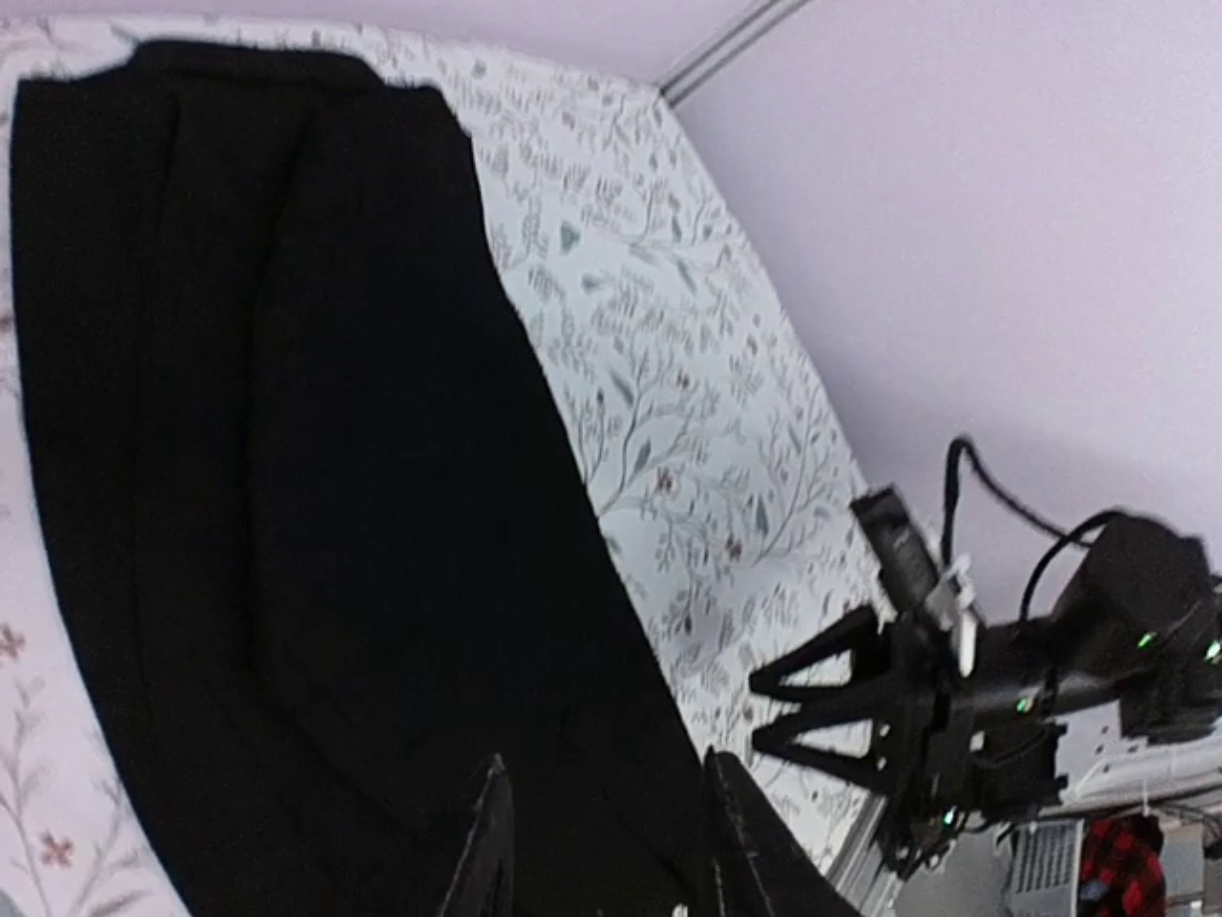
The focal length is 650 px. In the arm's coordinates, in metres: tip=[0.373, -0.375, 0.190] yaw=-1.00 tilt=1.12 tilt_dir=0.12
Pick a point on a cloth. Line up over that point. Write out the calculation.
Cloth: pixel (337, 597)
Where the gripper would land: (294, 752)
Offset right in the image ~ 0.010 m
Offset up in the image ~ 0.065 m
Image right, in the arm's axes = (cos(yaw), sin(yaw)) = (cos(-1.00), sin(-1.00)) = (0.540, -0.841)
Image up, in the arm's axes = (-sin(yaw), cos(yaw)) = (0.841, 0.540)
Move = offset right * image right + offset up * image up = 0.010 * (0.540, -0.841) + 0.065 * (0.841, 0.540) = (0.060, 0.027) m
Goal = tip + move = (0.373, -0.375) + (0.060, 0.027) = (0.433, -0.348) m
Distance to move = sqrt(0.060**2 + 0.027**2) = 0.066 m
Lined up already (within 0.02 m)? 0.066 >= 0.02, so no
